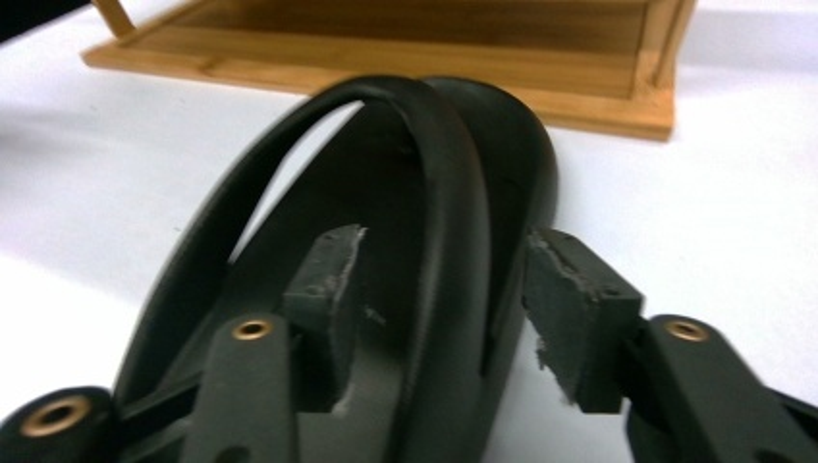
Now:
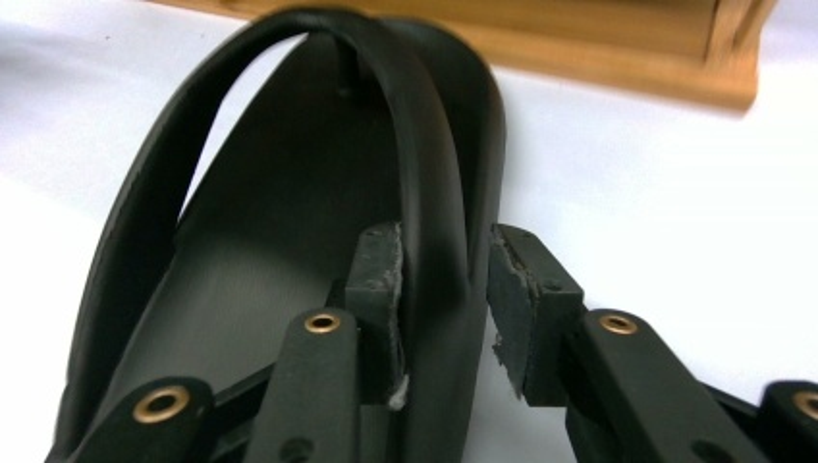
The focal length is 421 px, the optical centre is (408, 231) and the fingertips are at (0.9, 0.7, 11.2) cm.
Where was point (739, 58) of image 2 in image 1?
[658, 95]
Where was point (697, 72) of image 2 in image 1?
[623, 109]
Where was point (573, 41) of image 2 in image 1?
[516, 88]
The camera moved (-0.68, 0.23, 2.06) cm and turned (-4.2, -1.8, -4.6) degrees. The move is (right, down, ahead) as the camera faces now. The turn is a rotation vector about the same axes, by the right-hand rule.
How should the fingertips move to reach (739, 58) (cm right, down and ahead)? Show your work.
Same point in image 1: (658, 95)
Lens distortion: small
Corrected for the turn = (658, 95) rotated by (4.2, 1.8, 4.6) degrees = (695, 79)
Shift in x = 695 - 739 = -44 px
Pixels from centre = 695 - 408 = 287 px
Depth = (focal length * move right - pixels from centre * move ahead) / shift = (421 * (-0.68) - 287 * 2.06) / (-44) = (-286.28 - 591.22) / (-44) = -877.5 / (-44) = 19.9 cm
Right of the camera ≈ 15.9 cm
Down from the camera ≈ -8.2 cm
From the fingertips = (right, down, depth) - fingertips = (15.9, -8.2, 19.9) - (0.9, 0.7, 11.2) = (15.0, -8.9, 8.7) cm
Would closing now pinch that exact spot? no
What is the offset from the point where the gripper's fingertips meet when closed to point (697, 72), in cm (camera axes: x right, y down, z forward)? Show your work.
Same point in image 1: (623, 109)
Lens distortion: small
Corrected for the turn = (623, 109) rotated by (4.2, 1.8, 4.6) degrees = (656, 91)
Shift in x = 656 - 697 = -41 px
Pixels from centre = 656 - 408 = 248 px
Depth = (focal length * move right - pixels from centre * move ahead) / shift = (421 * (-0.68) - 248 * 2.06) / (-41) = (-286.28 - 510.88) / (-41) = -797.16 / (-41) = 19.4 cm
Right of the camera ≈ 13.5 cm
Down from the camera ≈ -7.4 cm
From the fingertips = (right, down, depth) - fingertips = (13.5, -7.4, 19.4) - (0.9, 0.7, 11.2) = (12.6, -8.1, 8.2) cm
Would closing now pinch that exact spot? no
